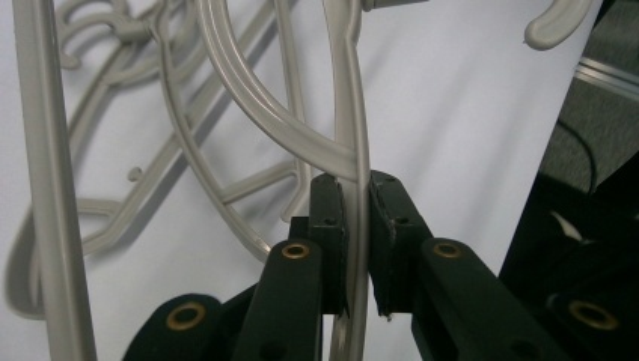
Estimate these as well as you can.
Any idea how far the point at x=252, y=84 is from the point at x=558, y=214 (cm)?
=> 37.8 centimeters
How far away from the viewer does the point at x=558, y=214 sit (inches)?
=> 13.5 inches
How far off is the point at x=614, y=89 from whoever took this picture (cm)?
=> 100.4 centimeters
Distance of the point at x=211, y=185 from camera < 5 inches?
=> no
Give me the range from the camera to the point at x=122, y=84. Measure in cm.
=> 26.0 centimeters
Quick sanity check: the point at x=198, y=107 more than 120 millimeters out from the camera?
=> yes
